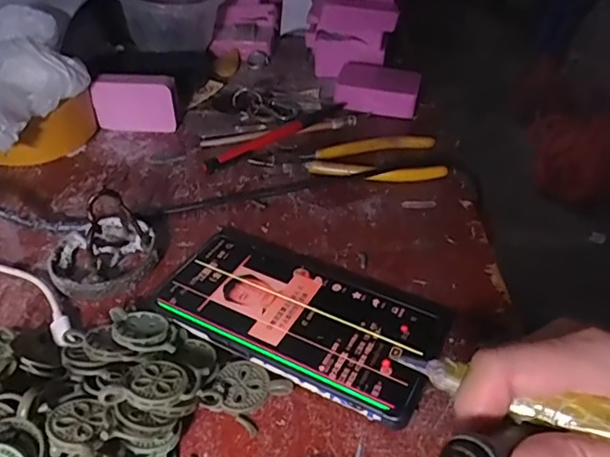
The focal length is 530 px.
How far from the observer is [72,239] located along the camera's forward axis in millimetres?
357

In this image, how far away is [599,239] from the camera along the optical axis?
5.120 ft

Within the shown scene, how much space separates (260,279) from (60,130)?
243mm

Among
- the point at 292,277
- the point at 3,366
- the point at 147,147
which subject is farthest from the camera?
the point at 147,147

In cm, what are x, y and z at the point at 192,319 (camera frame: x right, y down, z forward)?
(-6.4, 5.2, 30.4)

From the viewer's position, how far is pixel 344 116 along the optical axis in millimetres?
481

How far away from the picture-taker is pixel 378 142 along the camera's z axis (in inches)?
17.81

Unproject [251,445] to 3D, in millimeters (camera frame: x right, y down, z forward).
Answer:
(-26, 105, 258)

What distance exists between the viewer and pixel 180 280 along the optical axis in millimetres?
324

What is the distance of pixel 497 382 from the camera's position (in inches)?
8.20

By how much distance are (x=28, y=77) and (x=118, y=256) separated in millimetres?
178

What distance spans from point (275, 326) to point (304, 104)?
0.272m

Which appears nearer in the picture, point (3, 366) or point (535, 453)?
point (535, 453)

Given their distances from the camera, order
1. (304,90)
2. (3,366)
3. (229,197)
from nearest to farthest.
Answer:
(3,366), (229,197), (304,90)

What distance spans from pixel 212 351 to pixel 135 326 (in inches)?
1.82

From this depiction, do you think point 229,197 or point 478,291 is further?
point 229,197

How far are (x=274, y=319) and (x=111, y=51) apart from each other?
1.302 feet

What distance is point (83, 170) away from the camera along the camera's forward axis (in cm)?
43.4

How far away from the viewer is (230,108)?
0.495m

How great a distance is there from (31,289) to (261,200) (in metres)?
0.165

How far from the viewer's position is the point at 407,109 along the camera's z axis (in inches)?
18.98

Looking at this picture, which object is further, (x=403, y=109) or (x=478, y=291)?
(x=403, y=109)

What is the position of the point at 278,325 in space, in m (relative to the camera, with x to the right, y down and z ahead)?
(-0.015, 0.054, 0.298)
